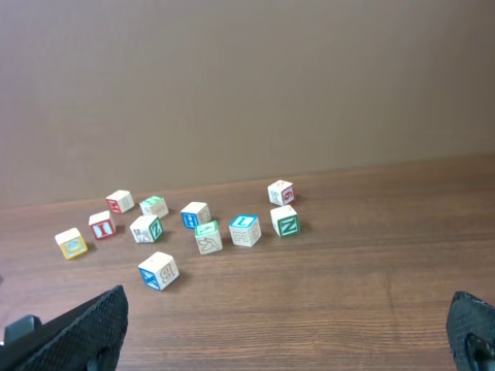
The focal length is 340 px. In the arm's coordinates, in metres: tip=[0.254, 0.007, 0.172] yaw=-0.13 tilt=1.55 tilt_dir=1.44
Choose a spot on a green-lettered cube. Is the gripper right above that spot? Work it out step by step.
Green-lettered cube: at (283, 214)
Where the gripper would land: below the image
Error right in the image ≈ -0.030 m
Error up in the image ≈ 0.320 m
Image right, in the arm's axes = (cos(yaw), sin(yaw)) = (cos(-0.13), sin(-0.13)) = (0.992, -0.130)
Image up, in the arm's axes = (-sin(yaw), cos(yaw)) = (0.130, 0.992)
Move = error right × image right + error up × image up = -0.030 × (0.992, -0.130) + 0.320 × (0.130, 0.992) = (0.012, 0.321) m
New position = tip + move = (0.254, 0.007) + (0.012, 0.321) = (0.266, 0.328) m
Distance to move = √(0.012² + 0.321²) = 0.321 m
Lined up (within 0.02 m)? 0.321 ≥ 0.02, so no
